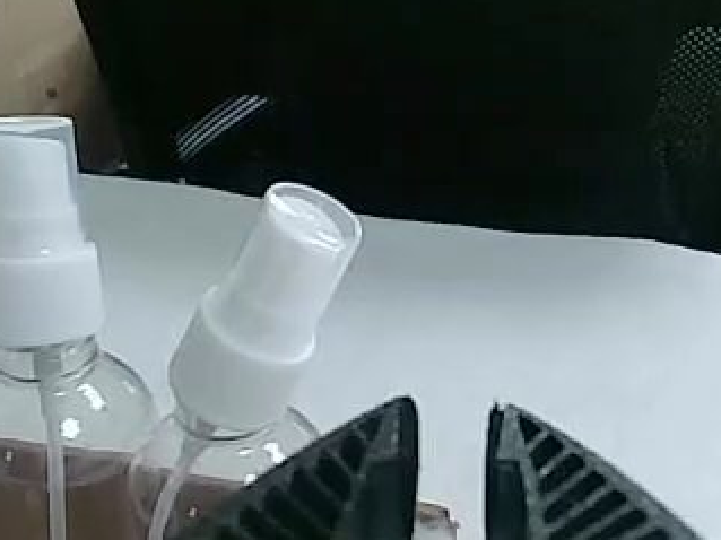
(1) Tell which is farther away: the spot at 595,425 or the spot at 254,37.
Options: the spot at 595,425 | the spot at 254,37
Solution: the spot at 254,37
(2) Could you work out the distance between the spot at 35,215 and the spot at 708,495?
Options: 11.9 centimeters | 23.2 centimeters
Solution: 23.2 centimeters
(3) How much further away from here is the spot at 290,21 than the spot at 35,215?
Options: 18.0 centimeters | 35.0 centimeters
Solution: 35.0 centimeters
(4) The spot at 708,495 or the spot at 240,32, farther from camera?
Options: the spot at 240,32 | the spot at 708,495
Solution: the spot at 240,32
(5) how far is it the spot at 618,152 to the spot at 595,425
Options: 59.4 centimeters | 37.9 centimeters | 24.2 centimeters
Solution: 24.2 centimeters
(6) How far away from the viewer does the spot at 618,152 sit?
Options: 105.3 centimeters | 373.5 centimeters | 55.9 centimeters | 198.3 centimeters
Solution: 55.9 centimeters
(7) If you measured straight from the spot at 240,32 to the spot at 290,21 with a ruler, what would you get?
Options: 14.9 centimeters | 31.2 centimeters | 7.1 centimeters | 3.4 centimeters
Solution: 3.4 centimeters
